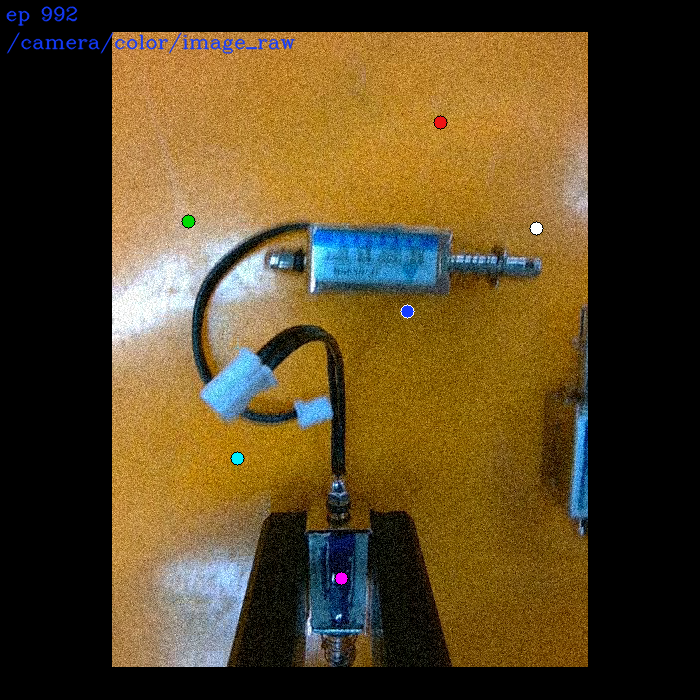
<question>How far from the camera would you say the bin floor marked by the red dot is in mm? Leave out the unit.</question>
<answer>92</answer>
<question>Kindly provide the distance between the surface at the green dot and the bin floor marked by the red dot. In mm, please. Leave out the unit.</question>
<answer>65</answer>
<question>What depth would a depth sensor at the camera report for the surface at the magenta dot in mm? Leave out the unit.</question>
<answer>89</answer>
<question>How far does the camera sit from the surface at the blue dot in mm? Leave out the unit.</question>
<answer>99</answer>
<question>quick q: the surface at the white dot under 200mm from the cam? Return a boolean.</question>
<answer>True</answer>
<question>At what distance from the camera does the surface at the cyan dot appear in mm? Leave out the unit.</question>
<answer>102</answer>
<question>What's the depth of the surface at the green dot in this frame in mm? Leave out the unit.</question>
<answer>92</answer>
